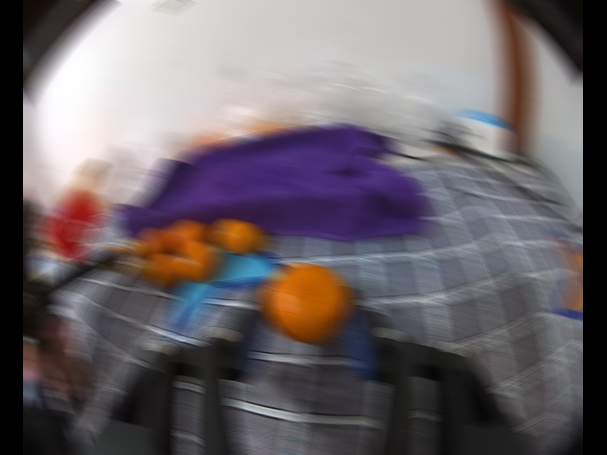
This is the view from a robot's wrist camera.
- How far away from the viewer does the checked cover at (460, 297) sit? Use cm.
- about 11.7 cm
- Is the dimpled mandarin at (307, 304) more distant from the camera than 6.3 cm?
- yes
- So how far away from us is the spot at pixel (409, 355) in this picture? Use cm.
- about 6.2 cm
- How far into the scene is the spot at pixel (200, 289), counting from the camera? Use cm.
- about 17.0 cm
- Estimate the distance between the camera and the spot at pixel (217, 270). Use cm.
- about 18.4 cm
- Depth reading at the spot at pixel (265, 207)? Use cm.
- about 18.4 cm
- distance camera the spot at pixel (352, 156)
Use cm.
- about 24.1 cm
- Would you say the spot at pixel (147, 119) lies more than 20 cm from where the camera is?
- yes
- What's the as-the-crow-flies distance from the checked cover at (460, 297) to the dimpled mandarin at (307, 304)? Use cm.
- about 10.8 cm
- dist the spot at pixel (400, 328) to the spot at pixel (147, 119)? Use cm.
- about 80.4 cm
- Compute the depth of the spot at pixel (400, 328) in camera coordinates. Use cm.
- about 11.6 cm
